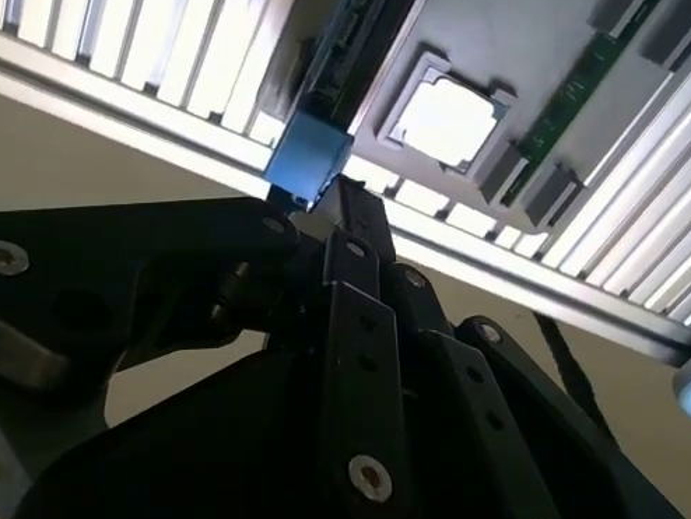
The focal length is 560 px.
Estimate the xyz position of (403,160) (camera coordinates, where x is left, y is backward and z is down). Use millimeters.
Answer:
(-35, -336, -60)

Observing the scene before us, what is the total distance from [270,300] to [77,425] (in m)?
0.05

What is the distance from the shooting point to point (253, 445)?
7.3 centimetres

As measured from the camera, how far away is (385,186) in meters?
0.36

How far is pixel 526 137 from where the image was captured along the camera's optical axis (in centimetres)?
32.7

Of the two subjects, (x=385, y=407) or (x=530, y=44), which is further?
(x=530, y=44)

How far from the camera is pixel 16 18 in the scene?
29.5 centimetres

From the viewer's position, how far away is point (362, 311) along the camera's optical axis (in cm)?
9.9

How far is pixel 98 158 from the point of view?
13.84 inches

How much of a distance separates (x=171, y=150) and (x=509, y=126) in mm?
205

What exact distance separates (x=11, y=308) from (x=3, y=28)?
1.012 ft

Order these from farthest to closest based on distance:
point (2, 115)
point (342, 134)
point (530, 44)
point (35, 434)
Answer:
point (2, 115) > point (530, 44) > point (342, 134) > point (35, 434)

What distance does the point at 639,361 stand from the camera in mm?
598

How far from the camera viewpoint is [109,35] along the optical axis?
299 millimetres

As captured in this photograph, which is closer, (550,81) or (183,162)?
(550,81)

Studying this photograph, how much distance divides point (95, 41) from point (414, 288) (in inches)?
10.56

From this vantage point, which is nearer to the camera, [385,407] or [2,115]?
[385,407]

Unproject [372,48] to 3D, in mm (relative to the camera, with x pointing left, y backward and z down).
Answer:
(-8, -159, -62)

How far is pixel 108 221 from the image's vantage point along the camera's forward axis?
0.293ft

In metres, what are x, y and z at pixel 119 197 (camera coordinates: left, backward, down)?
(0.154, -0.372, -0.042)

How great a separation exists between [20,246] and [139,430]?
31 mm

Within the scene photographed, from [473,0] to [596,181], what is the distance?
0.472 feet

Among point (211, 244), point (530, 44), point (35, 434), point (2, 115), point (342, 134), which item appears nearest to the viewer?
point (35, 434)
